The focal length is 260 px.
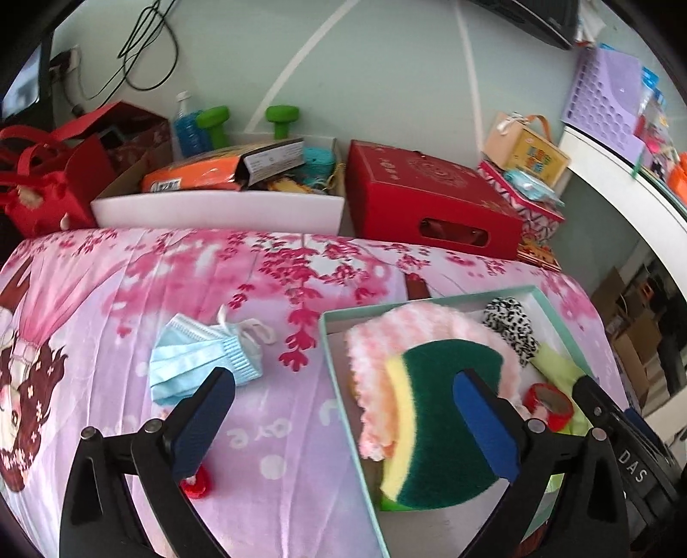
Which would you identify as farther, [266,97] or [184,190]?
[266,97]

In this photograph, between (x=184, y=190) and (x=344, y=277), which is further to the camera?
(x=184, y=190)

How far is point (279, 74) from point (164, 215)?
38.4 cm

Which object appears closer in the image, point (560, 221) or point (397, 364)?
point (397, 364)

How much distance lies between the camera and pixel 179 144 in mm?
428

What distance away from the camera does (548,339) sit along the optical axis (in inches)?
10.19

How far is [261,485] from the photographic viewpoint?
0.135 meters

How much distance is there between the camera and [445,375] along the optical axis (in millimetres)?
127

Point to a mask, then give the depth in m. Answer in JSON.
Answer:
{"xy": [188, 365], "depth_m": 0.150}

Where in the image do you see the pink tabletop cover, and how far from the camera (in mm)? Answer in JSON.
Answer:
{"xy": [128, 279], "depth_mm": 216}

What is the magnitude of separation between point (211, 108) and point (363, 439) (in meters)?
0.649

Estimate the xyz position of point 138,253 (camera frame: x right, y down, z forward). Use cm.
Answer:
(-24.1, -5.0, 24.3)

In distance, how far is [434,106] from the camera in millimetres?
463

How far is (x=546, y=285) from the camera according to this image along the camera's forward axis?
0.333 metres

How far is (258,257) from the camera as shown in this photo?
0.272 metres

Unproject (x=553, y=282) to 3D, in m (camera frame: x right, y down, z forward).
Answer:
(0.368, -0.023, 0.351)

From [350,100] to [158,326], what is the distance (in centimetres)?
54.8

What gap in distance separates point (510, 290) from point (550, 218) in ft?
1.275

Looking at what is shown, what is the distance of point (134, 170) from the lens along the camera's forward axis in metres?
0.349
